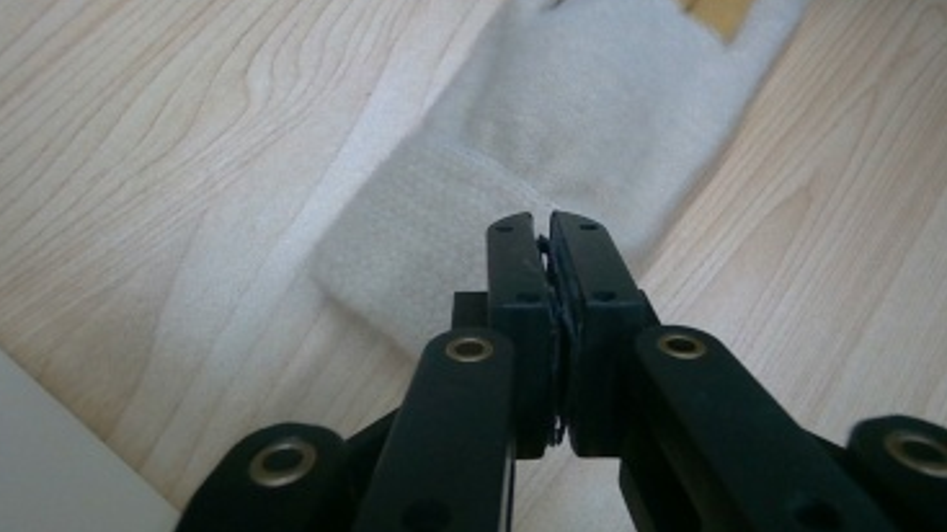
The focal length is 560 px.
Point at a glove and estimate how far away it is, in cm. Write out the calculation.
Position in the image: (579, 122)
Endpoints: (465, 64), (667, 220)
Apparent span = sqrt((667 - 465)**2 + (220 - 64)**2) = 255 px
Physical span ~ 8.3 cm
Depth = focal length * physical span / apparent span = 560 * 8.3 / 255 = 18.2 cm
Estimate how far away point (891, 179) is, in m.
0.192
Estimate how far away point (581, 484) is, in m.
0.152
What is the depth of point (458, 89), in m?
0.180
